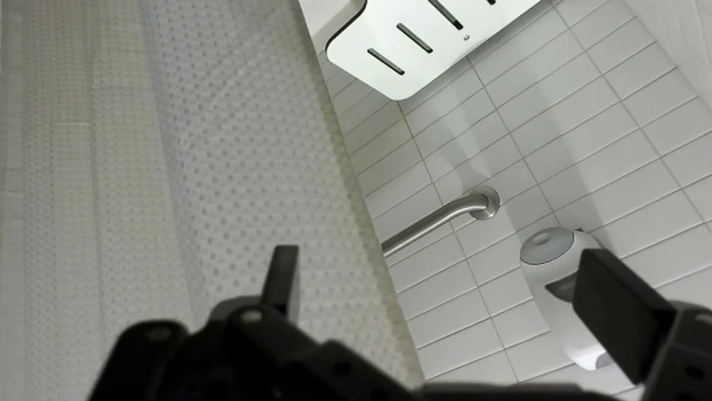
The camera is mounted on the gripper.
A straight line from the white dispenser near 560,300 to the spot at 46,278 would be 866 mm long.
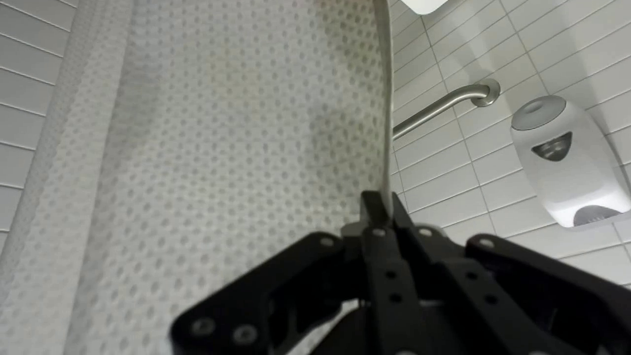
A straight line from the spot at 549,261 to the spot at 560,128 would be 807 mm long.
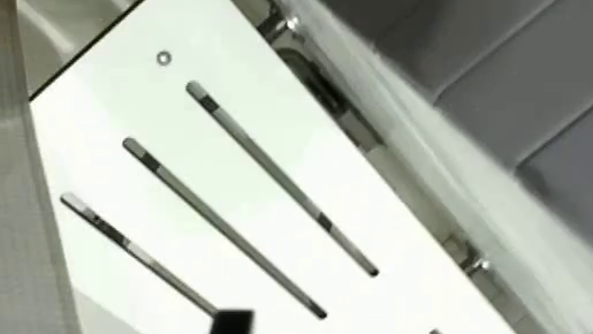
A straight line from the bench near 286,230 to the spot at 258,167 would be 99 mm long.
